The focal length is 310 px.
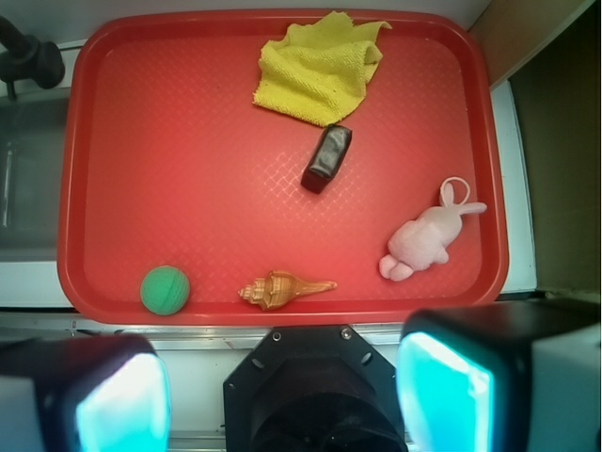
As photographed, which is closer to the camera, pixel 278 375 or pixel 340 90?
pixel 278 375

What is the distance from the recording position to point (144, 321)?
261 millimetres

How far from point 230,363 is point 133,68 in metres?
0.30

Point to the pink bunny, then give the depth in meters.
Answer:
[428,236], 0.255 meters

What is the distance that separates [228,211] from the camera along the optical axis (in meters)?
0.29

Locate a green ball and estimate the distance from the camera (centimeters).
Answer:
(166, 289), 24.5 centimeters

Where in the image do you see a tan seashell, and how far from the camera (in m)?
[283,289], 0.256 m

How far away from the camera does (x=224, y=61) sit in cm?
30.0

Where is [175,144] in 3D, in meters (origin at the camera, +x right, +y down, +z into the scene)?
(-0.105, -0.082, 0.291)

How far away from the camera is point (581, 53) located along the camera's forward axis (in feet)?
0.73

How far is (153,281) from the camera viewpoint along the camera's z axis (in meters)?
0.25

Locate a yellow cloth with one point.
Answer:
(320, 66)

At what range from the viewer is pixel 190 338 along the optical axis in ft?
0.90

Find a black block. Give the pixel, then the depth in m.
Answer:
(328, 158), 0.253 m

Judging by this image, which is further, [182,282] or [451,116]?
[451,116]

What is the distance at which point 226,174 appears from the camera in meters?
0.29

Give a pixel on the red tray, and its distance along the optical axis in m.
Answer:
(189, 188), 0.288 m

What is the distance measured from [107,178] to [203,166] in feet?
0.30

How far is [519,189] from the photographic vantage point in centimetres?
30.3

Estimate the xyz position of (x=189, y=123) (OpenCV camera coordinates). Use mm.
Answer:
(-92, -102, 293)

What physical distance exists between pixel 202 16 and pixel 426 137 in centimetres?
25.1

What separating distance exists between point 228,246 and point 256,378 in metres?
0.12
